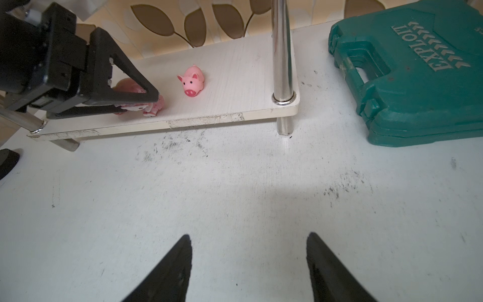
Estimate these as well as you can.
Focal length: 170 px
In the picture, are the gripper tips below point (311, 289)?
No.

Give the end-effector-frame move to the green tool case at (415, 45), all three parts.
0.228 m right, 0.102 m up and 0.201 m forward.

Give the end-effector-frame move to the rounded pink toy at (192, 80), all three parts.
0.083 m left, 0.060 m up and 0.210 m forward.

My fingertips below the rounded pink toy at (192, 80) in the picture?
Yes.

